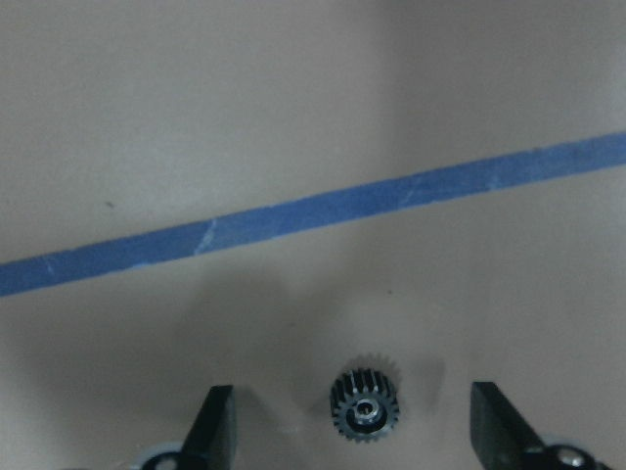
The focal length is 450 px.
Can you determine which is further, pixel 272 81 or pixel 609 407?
pixel 609 407

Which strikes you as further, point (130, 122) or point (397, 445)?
point (397, 445)

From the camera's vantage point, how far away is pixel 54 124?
0.411 feet

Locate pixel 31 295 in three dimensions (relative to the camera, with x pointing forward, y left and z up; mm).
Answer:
(139, 87, -18)

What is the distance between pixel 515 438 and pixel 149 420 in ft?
0.374

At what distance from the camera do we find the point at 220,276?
0.459 feet

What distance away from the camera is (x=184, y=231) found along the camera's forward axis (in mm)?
135

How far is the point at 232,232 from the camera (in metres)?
0.136

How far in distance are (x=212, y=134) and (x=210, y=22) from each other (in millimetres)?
29

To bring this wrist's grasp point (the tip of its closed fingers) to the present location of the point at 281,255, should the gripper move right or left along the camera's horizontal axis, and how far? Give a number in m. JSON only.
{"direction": "left", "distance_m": 0.023}

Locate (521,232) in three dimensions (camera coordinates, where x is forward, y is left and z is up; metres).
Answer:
(0.140, -0.064, 0.001)

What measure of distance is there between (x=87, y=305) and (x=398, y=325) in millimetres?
98

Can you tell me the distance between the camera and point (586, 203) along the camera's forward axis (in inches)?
5.47

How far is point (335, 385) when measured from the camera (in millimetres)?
151

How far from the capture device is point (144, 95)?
0.124 m

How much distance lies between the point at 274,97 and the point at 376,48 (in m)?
0.031

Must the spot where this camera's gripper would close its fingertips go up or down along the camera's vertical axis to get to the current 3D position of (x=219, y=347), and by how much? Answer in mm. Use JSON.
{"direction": "up", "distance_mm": 22}

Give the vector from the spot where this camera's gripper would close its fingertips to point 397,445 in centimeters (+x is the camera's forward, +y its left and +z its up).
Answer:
(0.0, -1.7, -1.6)

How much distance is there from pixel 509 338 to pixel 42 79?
0.160 metres

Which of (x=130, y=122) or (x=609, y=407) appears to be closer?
(x=130, y=122)

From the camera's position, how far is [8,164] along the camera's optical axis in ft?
0.419

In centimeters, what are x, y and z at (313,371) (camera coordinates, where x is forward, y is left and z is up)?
(15.1, 0.1, -4.5)

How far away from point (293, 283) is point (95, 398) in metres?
0.077

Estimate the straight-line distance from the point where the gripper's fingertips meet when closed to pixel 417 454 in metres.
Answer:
0.032

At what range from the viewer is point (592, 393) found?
0.519 ft
